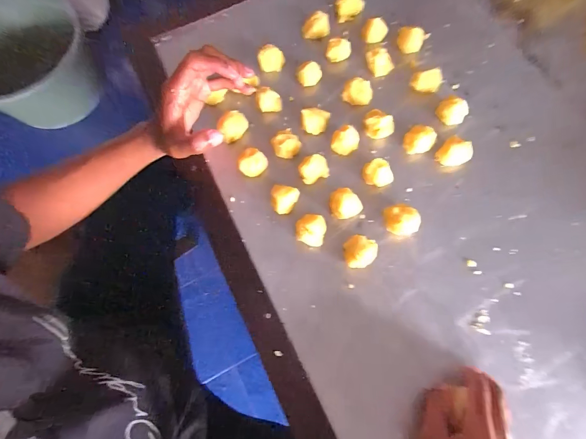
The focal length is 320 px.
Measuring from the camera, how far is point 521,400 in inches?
12.26

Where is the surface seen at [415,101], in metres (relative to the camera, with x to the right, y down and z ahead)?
(0.163, -0.157, 0.430)

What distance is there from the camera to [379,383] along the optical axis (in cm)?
32.9

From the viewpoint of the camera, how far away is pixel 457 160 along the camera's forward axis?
0.386 meters

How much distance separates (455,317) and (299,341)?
16.6cm

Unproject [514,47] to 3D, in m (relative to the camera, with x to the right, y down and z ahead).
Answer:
(0.305, -0.237, 0.444)

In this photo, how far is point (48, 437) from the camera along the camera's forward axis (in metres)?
0.210

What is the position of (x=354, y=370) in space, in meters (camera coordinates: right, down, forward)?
(0.064, 0.157, 0.334)

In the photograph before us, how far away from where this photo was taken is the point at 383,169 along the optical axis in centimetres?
37.6

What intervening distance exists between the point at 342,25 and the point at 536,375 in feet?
1.630

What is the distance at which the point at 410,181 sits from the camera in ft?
1.288

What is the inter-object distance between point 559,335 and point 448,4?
47.5 cm

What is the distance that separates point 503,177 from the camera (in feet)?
1.268

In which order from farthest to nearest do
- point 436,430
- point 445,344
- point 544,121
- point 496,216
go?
point 544,121 > point 496,216 > point 445,344 > point 436,430

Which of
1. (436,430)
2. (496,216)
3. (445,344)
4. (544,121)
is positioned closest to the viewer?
(436,430)

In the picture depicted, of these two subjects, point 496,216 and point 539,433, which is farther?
point 496,216

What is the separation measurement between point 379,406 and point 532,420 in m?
0.141

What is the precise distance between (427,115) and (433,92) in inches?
1.14

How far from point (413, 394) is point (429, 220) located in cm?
18.6

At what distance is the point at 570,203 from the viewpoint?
0.369m

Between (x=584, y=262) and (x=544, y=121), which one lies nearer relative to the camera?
(x=584, y=262)

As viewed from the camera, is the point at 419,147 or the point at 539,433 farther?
the point at 419,147

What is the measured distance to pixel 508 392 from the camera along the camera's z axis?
1.030ft
